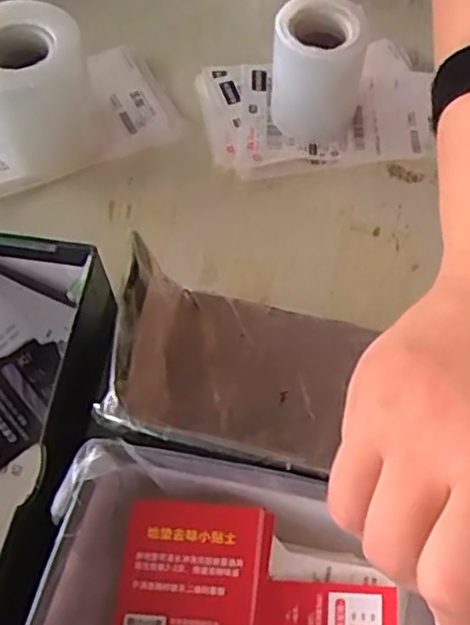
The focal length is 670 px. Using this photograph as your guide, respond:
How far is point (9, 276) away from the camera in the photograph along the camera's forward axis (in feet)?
1.11

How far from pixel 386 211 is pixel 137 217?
147 mm

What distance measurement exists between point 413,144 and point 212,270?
0.501 ft

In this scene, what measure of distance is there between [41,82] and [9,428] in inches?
7.03

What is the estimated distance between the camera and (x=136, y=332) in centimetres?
31.0

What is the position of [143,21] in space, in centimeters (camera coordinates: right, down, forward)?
(-6.5, -20.9, 49.6)

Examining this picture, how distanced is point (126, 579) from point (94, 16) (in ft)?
1.28

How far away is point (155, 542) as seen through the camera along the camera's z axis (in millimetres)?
274

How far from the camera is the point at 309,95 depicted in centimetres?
41.4

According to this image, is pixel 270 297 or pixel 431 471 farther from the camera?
pixel 270 297

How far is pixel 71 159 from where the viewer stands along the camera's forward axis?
408mm

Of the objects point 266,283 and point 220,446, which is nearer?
point 220,446

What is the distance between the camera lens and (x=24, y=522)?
0.859 feet

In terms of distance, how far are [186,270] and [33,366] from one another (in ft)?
0.33

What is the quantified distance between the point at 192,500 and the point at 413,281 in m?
0.18

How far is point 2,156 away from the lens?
405 mm

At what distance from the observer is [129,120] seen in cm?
42.8

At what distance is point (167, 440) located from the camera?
0.27 metres

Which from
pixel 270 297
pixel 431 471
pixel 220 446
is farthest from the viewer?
pixel 270 297

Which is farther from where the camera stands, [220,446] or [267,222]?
[267,222]

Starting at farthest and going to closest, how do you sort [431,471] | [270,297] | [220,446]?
[270,297]
[220,446]
[431,471]

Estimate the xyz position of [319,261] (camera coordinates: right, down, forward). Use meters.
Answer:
(0.049, -0.029, 0.382)

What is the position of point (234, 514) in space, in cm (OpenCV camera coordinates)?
(0.0, 8.4, 27.8)
